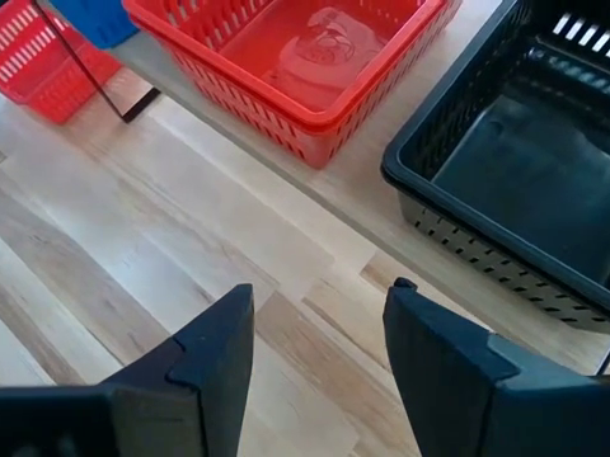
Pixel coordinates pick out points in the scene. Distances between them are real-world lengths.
1. I'm wondering how far the spot at x=420, y=411 is from the spot at x=503, y=290. No need to be exact.
5 inches
2. what is distance of the spot at x=591, y=258 to the camera
No need to be exact.
7 inches
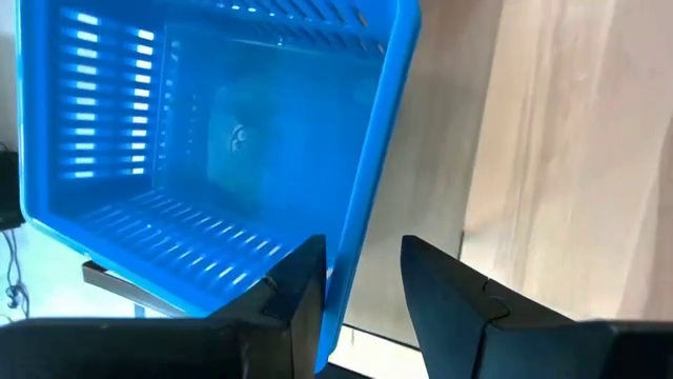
3. I'm wondering how far the spot at x=319, y=261 is from the spot at x=444, y=102. No need to be exact.
9 inches
4. what is distance of the spot at x=494, y=293 to the camera
No need to be exact.
3 inches
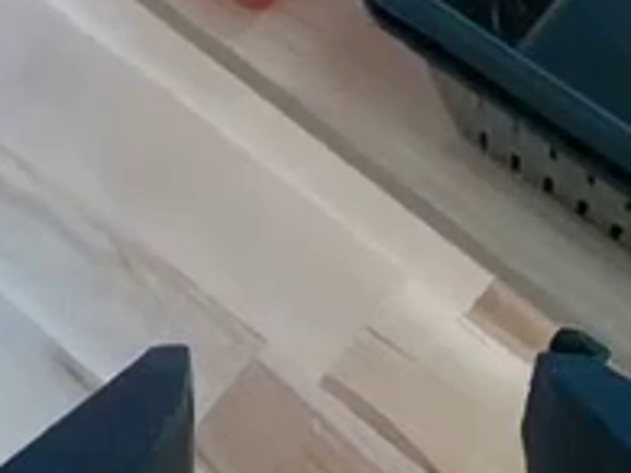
5. I'm wondering how far the spot at x=14, y=34 is from the spot at x=357, y=244. No need to be exact.
6 inches
6. what is distance of the spot at x=14, y=34 to the camera
No need to be exact.
15 inches
